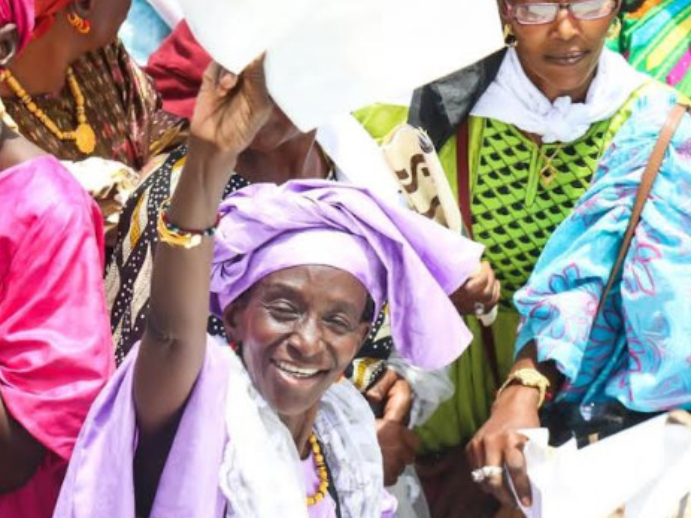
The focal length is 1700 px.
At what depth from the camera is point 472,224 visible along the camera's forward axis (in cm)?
457

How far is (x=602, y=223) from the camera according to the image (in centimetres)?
411

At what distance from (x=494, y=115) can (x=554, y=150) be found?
19 centimetres

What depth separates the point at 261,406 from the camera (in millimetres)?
3447

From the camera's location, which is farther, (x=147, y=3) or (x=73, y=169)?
(x=147, y=3)

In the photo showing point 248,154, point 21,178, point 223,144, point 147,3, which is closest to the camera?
point 223,144

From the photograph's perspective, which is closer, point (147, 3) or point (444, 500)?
point (444, 500)

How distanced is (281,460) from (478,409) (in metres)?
1.30

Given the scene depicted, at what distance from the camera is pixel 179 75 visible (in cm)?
450

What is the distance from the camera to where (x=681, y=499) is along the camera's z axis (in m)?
3.57

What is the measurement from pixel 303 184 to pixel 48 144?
1.22 metres

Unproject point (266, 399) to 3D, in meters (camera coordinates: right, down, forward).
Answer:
(-0.16, 0.29, 3.47)

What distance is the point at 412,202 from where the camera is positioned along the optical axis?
433 cm

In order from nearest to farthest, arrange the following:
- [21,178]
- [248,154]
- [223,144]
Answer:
1. [223,144]
2. [21,178]
3. [248,154]

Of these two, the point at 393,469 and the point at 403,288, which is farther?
the point at 393,469

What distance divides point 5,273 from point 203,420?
0.53m

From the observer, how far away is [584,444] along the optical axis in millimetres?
4029

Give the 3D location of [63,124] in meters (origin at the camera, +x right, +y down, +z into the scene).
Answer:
(-0.77, -0.37, 4.66)

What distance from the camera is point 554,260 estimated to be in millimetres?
4202

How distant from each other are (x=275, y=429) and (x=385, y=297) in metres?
0.43

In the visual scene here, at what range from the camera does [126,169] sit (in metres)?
4.38

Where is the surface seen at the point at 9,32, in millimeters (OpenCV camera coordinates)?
(-684, -462, 3468)

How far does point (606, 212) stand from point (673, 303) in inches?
12.1
